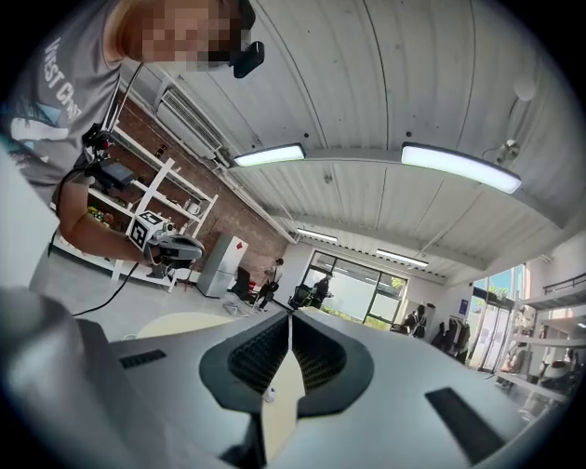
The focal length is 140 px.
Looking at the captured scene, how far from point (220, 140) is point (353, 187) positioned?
8.562 ft

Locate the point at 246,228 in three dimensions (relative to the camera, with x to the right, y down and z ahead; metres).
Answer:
(-1.471, -0.198, 4.368)

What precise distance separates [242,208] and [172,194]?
1.987 meters

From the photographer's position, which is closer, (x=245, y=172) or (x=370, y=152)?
(x=370, y=152)

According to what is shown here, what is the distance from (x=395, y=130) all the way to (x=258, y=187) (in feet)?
11.016

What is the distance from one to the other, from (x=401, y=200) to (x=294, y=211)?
9.585ft

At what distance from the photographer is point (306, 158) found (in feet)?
6.173

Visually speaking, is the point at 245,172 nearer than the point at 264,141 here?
No

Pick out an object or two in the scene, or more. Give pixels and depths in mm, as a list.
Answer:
- table (181, 323): 616 mm

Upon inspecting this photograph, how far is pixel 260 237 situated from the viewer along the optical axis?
196.89 inches

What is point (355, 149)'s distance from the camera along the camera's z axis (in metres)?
1.611

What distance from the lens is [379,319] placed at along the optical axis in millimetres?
4017

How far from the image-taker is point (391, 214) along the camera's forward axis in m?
2.460

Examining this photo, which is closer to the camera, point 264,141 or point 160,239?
point 160,239

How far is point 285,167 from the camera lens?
8.611ft

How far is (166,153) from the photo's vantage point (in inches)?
81.18

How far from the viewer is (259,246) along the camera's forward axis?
5027mm

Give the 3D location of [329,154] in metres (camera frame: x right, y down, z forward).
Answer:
(0.499, -1.088, 1.745)
